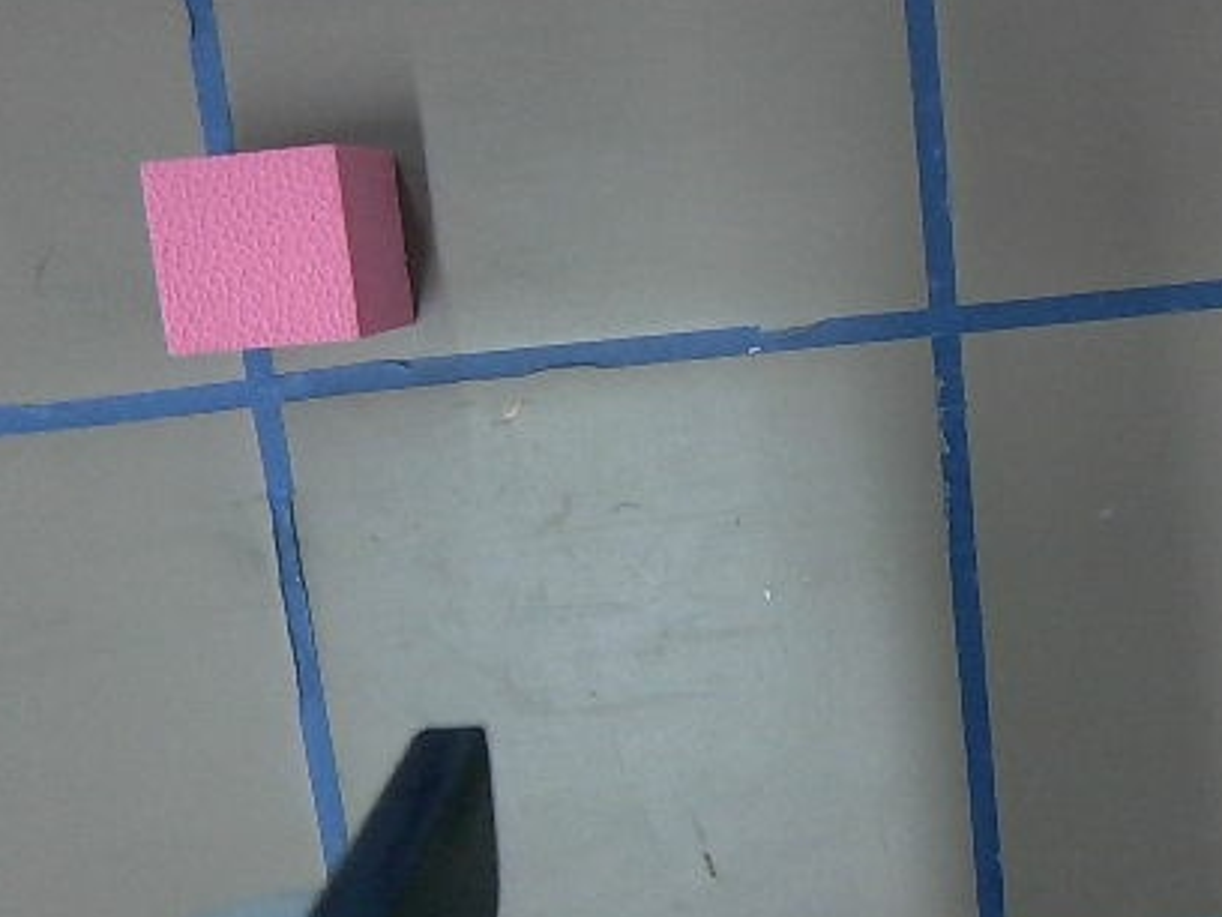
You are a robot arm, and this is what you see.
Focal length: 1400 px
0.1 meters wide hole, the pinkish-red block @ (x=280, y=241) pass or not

Yes.

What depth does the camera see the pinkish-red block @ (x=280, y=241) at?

The distance between the lens and the pinkish-red block @ (x=280, y=241) is 42.3 centimeters.

